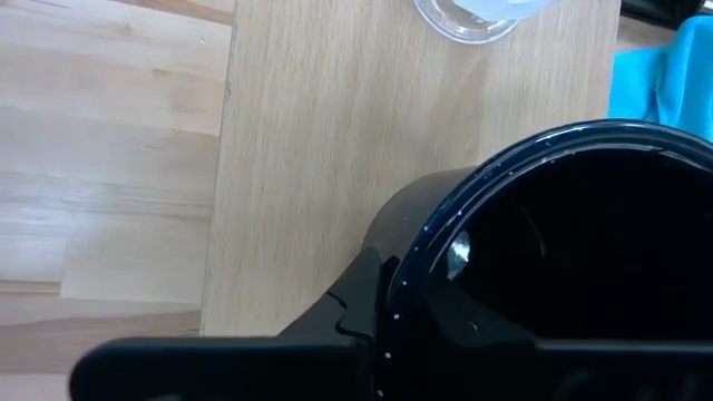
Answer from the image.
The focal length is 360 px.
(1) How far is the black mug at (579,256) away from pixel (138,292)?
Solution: 0.301 m
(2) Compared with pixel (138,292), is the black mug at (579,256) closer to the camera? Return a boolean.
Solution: true
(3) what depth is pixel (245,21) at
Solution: 0.156 m
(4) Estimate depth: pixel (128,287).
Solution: 0.280 m
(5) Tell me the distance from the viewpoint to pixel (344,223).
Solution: 0.174 m
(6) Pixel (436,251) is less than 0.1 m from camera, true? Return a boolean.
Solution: true
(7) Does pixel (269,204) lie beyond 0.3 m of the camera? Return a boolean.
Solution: false
